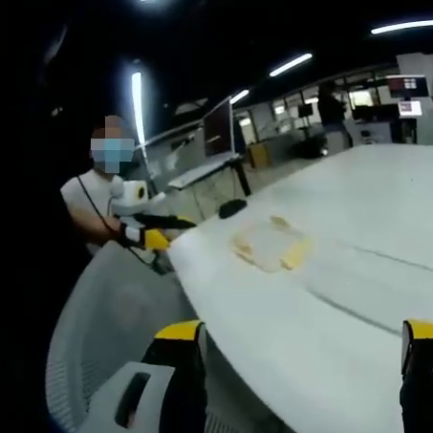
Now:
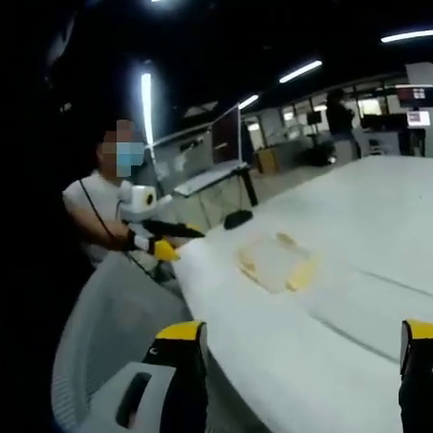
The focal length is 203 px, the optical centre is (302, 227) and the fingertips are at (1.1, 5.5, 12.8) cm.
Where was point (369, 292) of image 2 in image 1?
[365, 267]
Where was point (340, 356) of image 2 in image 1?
[339, 329]
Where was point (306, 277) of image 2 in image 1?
[301, 256]
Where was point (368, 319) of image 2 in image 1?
[366, 293]
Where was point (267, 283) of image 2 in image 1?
[262, 264]
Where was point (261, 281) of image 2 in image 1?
[257, 262]
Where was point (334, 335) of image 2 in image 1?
[331, 310]
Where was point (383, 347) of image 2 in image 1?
[383, 319]
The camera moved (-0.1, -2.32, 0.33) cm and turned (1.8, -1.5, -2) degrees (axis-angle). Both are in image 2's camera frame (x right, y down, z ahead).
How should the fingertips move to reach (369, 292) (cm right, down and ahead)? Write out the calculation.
Same point in image 1: (365, 267)
Lens distortion: too large to triangulate
Estimated depth ~ 26.5 cm
Right of the camera ~ 9.4 cm
Down from the camera ~ 9.0 cm
Offset = (right, down, depth) - fingertips = (9.4, 9.0, 26.5) - (1.1, 5.5, 12.8) = (8.3, 3.5, 13.7) cm
Would the fingertips close on that exact spot? no
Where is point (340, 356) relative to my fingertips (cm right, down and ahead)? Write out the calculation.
Same point in image 1: (339, 329)
Lens distortion: too large to triangulate
Estimated depth ~ 18.9 cm
Right of the camera ~ 4.2 cm
Down from the camera ~ 14.1 cm
Offset = (right, down, depth) - fingertips = (4.2, 14.1, 18.9) - (1.1, 5.5, 12.8) = (3.1, 8.6, 6.1) cm
Would the fingertips close on that exact spot? no
